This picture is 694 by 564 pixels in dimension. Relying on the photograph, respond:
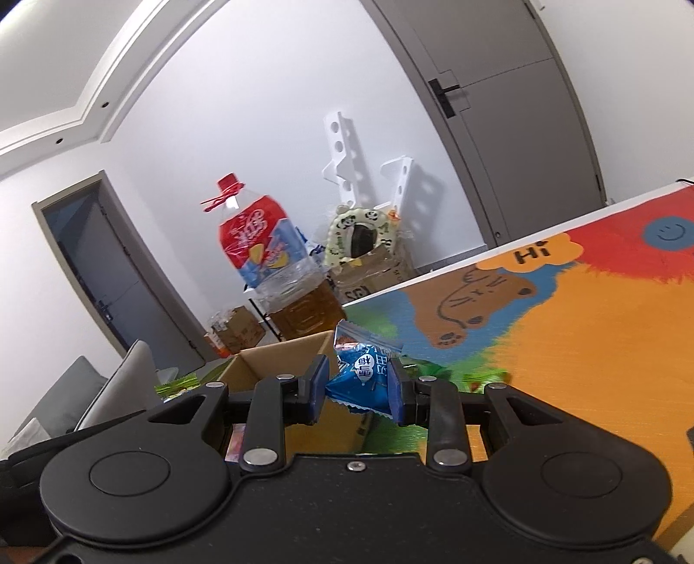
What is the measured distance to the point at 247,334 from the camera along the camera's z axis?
249.6cm

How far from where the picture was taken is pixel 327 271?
5.837 feet

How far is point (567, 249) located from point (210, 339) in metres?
2.73

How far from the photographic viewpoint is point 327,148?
1.76 metres

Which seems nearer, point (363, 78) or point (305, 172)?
point (363, 78)

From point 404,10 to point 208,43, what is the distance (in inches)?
49.83

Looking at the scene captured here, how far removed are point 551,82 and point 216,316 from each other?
2936mm

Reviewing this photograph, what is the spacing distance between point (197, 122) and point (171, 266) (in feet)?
4.15

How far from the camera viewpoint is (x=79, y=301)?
1.65 m

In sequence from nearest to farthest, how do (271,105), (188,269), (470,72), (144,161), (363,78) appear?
(470,72) → (363,78) → (271,105) → (144,161) → (188,269)

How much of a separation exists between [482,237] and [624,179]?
934 millimetres

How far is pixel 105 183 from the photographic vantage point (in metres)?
2.02

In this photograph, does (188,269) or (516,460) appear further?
(188,269)

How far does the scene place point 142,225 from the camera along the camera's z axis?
7.539 feet

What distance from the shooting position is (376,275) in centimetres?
174.6

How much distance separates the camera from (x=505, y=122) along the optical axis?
57.13 inches

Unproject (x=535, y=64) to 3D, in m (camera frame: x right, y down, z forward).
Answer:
(0.956, -1.183, 1.223)

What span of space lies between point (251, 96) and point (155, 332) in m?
2.19

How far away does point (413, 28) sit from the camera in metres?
1.30

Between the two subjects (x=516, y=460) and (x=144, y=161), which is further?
(x=144, y=161)

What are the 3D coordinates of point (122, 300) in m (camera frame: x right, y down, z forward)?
(-2.156, 0.124, 2.428)

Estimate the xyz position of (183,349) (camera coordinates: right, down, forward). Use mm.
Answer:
(-1591, 575, 2655)

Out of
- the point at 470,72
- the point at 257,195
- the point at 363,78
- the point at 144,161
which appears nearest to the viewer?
the point at 257,195
